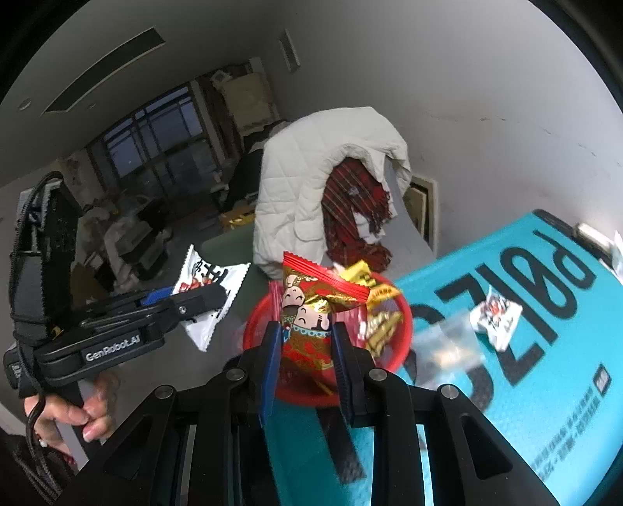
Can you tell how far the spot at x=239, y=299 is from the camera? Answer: It's 1122 mm away.
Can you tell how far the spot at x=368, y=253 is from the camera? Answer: It's 795 mm away.
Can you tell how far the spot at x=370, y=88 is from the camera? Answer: It's 838 mm away.
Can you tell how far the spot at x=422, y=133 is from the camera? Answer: It's 714 mm away.
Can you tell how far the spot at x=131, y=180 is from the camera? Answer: It's 3133 mm away.
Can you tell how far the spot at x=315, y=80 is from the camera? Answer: It's 1288 mm away.
